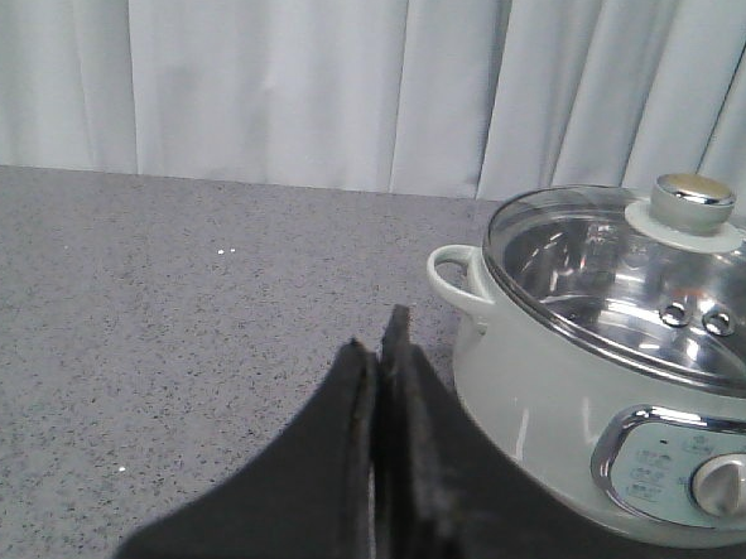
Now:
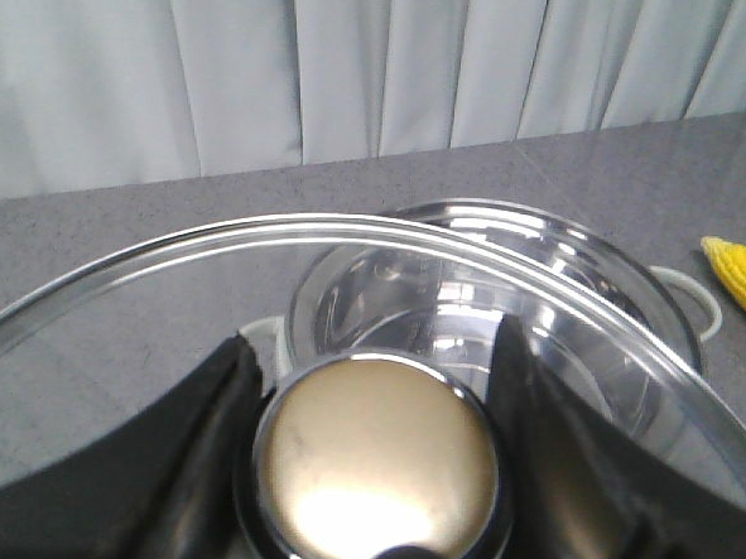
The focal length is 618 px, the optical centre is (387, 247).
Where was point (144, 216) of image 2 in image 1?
[340, 211]
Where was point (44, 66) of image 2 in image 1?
[297, 77]
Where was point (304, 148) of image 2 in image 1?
[480, 184]
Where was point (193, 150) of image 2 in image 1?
[388, 169]
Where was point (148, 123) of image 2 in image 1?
[359, 138]
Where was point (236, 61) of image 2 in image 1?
[442, 96]
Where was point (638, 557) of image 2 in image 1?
on the gripper
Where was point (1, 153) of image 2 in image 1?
[245, 143]
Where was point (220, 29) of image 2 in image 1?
[436, 68]
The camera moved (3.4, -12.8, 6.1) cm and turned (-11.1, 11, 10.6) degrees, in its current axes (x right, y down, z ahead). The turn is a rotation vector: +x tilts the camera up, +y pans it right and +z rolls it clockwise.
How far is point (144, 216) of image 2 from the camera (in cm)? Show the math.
In image 1: (340, 211)
Lens distortion: small
Without the rotation = (340, 211) rotated by (11.1, -11, -10.6) degrees = (196, 106)
Disparity in y = 106 - 216 = -110 px
Pixels from centre = 106 - 247 = -141 px
Depth = (focal length * move down - pixels from centre * move ahead) / disparity = (618 * (-12.8) - (-141) * 6.1) / (-110) = (-7910.4 - (-860.1)) / (-110) = -7050.3 / (-110) = 64.1 cm
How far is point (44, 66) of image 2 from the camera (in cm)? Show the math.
In image 1: (297, 77)
Lens distortion: small
Without the rotation = (297, 77) rotated by (11.1, -11, -10.6) degrees = (112, -40)
Disparity in y = -40 - 66 = -106 px
Pixels from centre = -40 - 247 = -287 px
Depth = (focal length * move down - pixels from centre * move ahead) / disparity = (618 * (-12.8) - (-287) * 6.1) / (-106) = (-7910.4 - (-1750.7)) / (-106) = -6159.7 / (-106) = 58.1 cm
